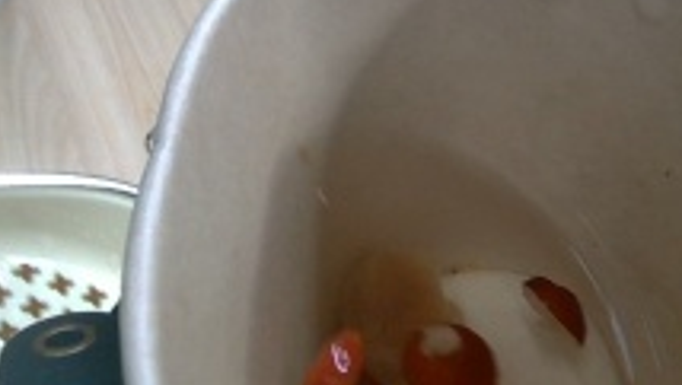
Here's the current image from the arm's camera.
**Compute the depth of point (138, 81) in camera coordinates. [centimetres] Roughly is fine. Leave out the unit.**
43

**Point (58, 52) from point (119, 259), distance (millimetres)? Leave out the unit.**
213

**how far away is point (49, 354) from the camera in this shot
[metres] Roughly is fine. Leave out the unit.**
0.07

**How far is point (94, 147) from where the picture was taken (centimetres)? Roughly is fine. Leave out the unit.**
39

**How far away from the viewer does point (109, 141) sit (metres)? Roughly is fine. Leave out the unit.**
0.40

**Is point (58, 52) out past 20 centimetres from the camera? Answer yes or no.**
yes

